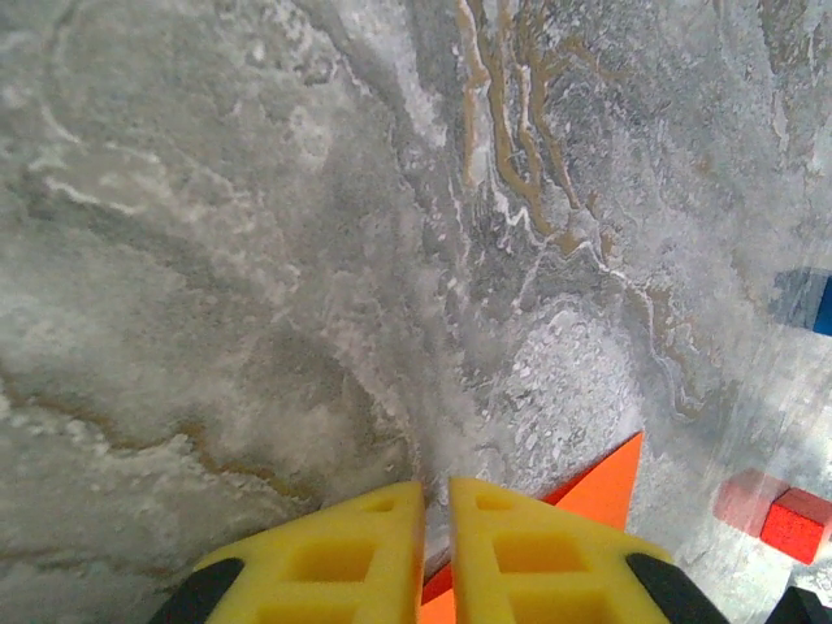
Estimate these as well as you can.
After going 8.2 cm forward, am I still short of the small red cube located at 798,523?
yep
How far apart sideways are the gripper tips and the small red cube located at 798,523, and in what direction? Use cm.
Close to 24.5 cm to the right.
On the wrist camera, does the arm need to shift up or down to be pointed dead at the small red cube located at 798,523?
I'd say down.
